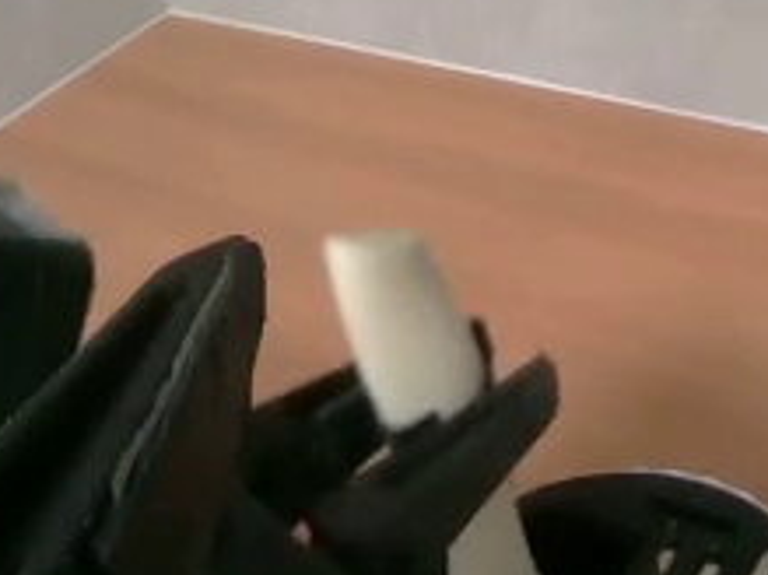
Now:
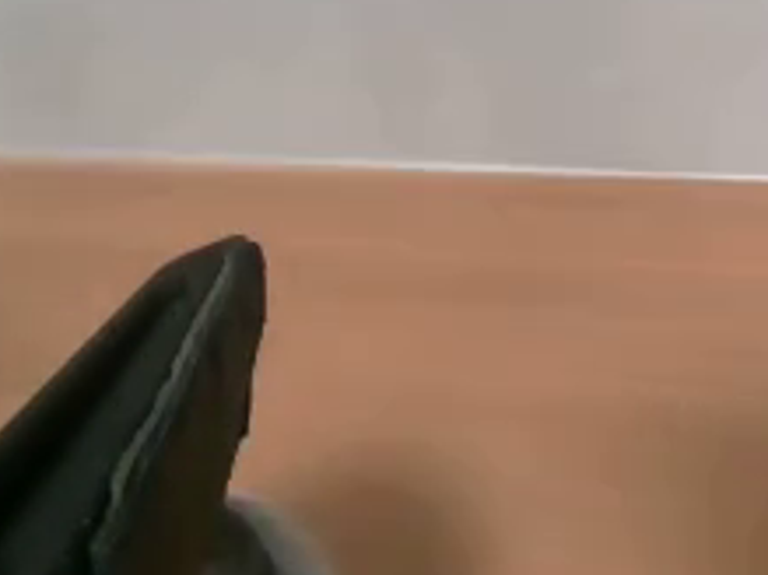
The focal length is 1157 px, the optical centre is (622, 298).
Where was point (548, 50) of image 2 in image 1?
out of view
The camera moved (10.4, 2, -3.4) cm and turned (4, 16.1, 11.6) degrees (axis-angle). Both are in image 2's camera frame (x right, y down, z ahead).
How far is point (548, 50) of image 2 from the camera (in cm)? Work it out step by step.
Match in image 1: out of view, so can't triangulate
Estimated depth ≈ 74.7 cm
